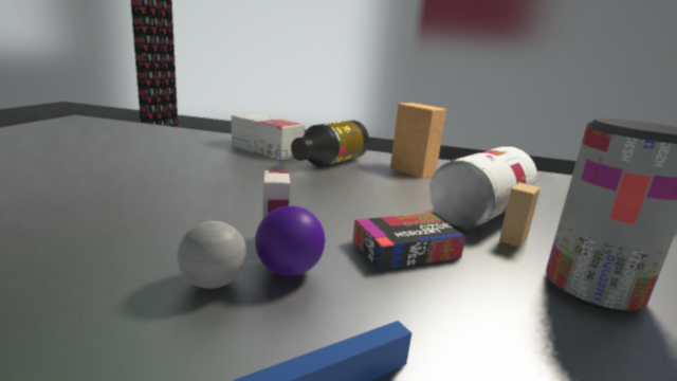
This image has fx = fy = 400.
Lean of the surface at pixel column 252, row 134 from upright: 0°
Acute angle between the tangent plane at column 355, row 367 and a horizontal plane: 90°
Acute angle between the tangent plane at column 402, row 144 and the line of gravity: 0°
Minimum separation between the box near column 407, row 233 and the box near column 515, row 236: 6 cm
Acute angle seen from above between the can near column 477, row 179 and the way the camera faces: 42°
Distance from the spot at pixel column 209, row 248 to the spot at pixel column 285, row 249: 5 cm
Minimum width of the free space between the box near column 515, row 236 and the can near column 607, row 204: 3 cm
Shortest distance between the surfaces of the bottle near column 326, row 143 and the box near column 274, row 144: 2 cm
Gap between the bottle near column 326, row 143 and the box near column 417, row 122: 4 cm
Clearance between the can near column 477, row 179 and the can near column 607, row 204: 6 cm
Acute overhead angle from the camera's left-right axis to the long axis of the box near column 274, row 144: 37°
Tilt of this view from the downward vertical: 71°
